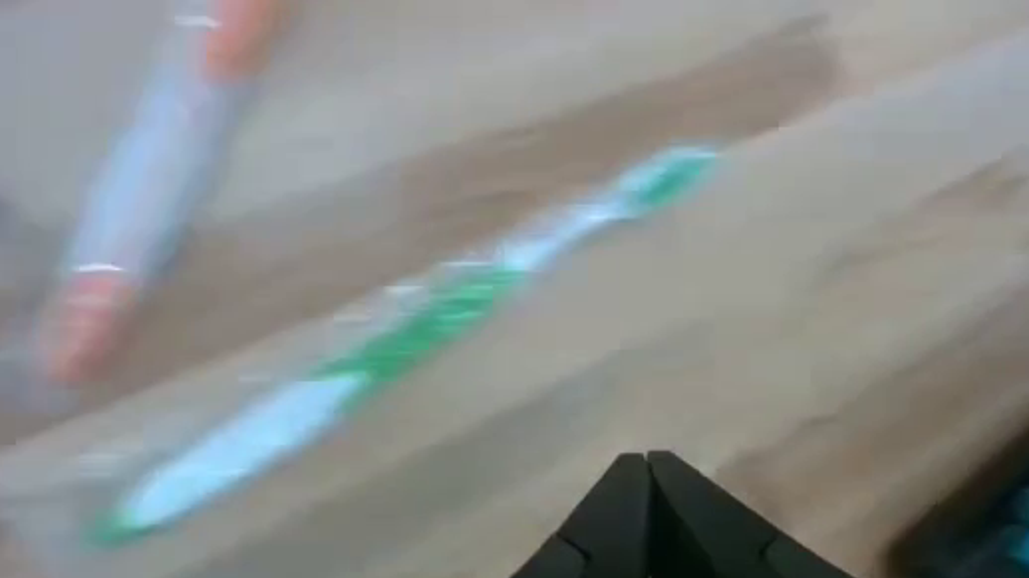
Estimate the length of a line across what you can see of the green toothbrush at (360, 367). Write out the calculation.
Actual span ≈ 18.9 cm
Edges: (100, 541), (689, 147)
Span in pixels = √((689 − 100)² + (541 − 147)²) = 709 px
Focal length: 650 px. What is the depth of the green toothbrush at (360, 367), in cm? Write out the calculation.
Depth = focal length × actual span ÷ span in pixels = 650 × 18.9 ÷ 709 = 17.3 cm
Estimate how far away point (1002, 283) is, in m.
0.25
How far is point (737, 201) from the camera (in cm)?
20.8
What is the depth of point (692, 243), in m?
0.20
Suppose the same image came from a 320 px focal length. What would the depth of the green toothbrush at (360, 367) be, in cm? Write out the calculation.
Depth = focal length × actual span ÷ span in pixels = 320 × 18.9 ÷ 709 = 8.5 cm
